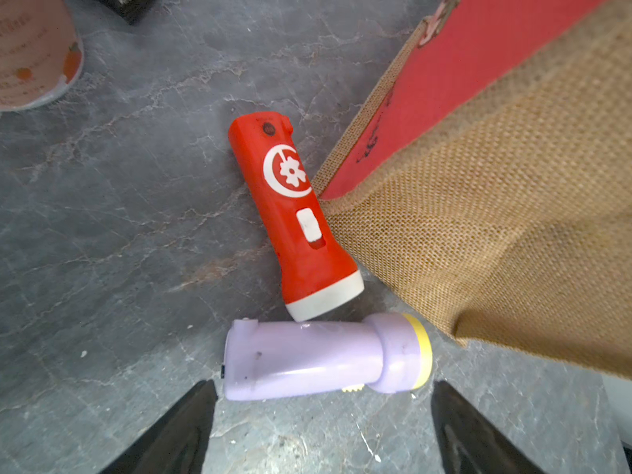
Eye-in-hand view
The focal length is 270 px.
Along the viewing direction, how far away is point (582, 308)? I need it in mm. Roughly is fine. Answer in a sentence.
Answer: I'd say 141 millimeters.
At what distance from the camera does point (361, 356) appear? I need it in mm. Roughly is fine. Tell me briefly.
Answer: 151 millimeters or so.
In this picture, how far from the camera is point (89, 345)? I need it in mm. Roughly is fine. Tell me briefly.
Answer: 133 millimeters or so.
Give me the range from the camera to point (494, 451). I need it in mm. Roughly is fine. Tell me briefly.
Answer: Close to 60 millimeters.
